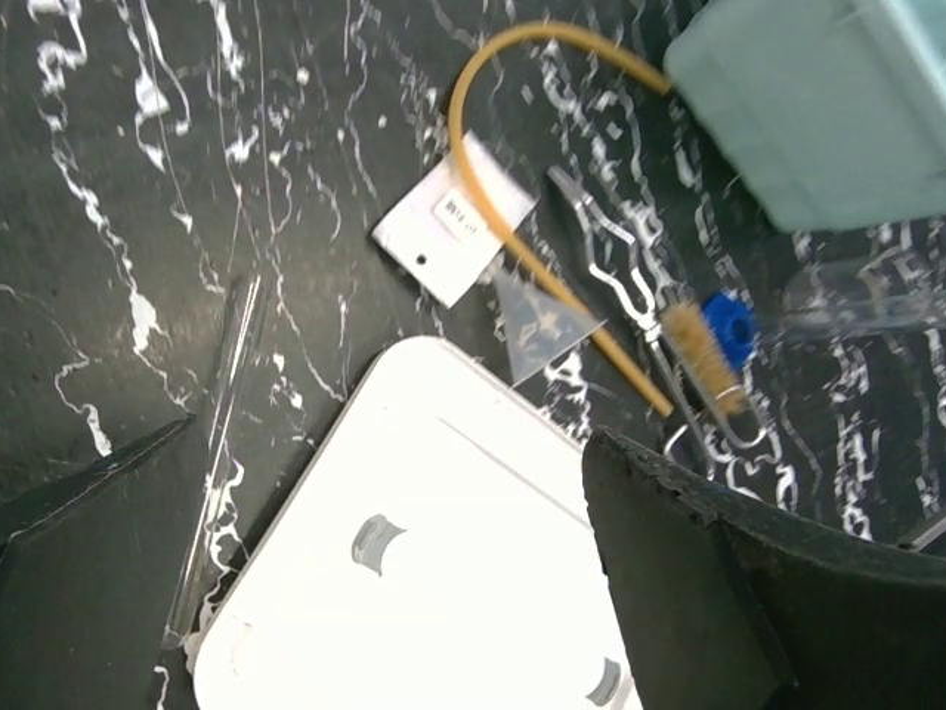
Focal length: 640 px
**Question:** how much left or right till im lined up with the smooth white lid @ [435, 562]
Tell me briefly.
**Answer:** Roughly 2.2cm to the right for the smooth white lid @ [435, 562].

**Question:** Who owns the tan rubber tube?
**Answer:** The photo doesn't show who owns the tube, so I can't tell.

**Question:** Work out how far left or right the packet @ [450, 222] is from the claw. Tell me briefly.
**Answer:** For the packet @ [450, 222]: 3.0cm to the right.

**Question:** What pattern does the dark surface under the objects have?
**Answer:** It has a marble-like pattern of irregular white veins and streaks on black.

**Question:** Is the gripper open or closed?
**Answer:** It is open.

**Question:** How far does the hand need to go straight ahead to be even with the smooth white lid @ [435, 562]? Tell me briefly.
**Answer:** About 5.8cm, forward only.

